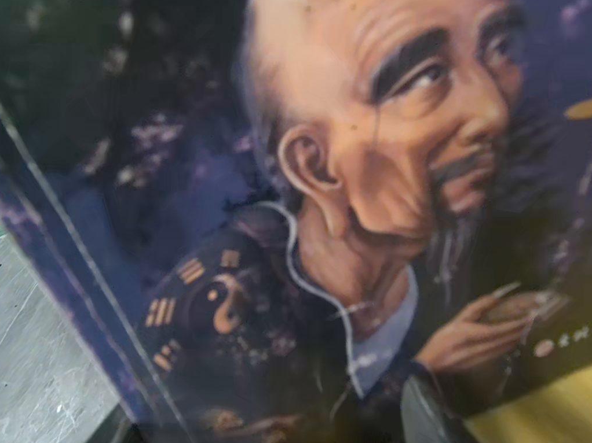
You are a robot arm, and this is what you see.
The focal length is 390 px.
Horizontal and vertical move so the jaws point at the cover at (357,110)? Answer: right by 1.3 centimetres, up by 6.9 centimetres
